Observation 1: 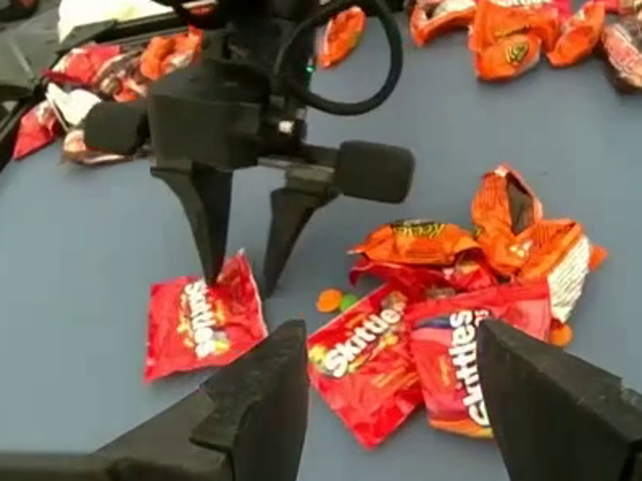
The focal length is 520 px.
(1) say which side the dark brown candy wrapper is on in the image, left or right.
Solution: right
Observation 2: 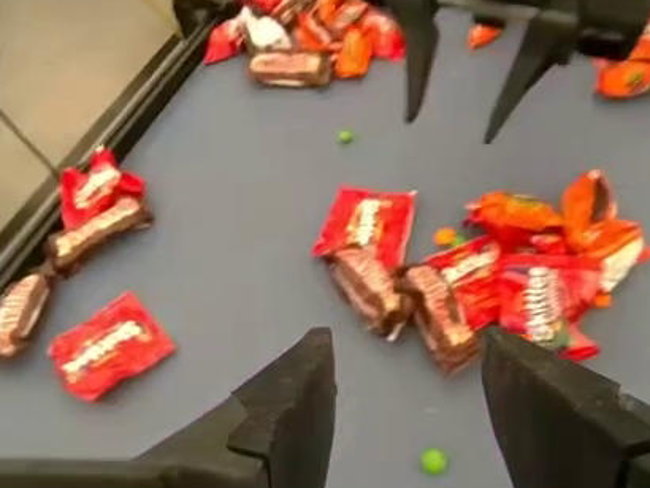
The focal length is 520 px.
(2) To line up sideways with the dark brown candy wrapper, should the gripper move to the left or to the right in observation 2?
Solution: right
